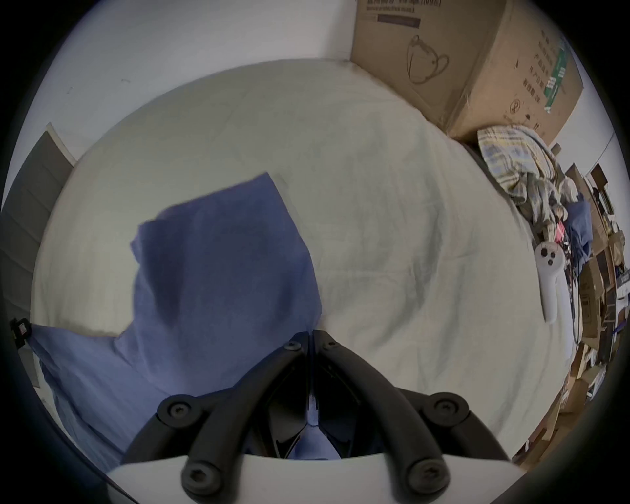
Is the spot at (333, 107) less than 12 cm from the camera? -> No.
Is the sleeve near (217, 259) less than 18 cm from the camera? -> Yes.
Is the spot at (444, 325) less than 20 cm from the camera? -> Yes.
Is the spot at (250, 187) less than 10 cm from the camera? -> No.
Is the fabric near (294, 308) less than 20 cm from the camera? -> Yes.
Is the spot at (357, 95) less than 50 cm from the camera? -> Yes.
